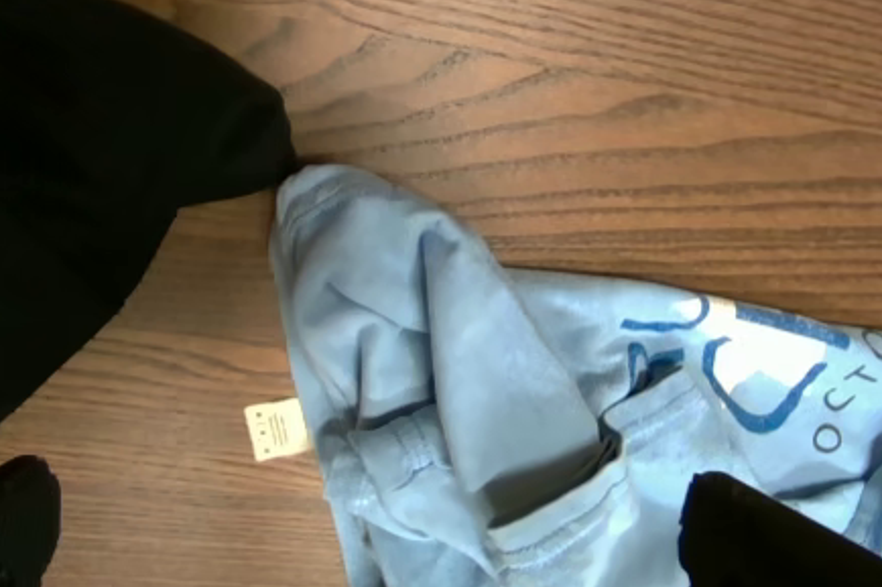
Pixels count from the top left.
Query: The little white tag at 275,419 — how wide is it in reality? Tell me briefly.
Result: Close to 2.2 centimetres.
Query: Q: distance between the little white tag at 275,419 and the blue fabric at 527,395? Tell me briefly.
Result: About 10.5 centimetres apart.
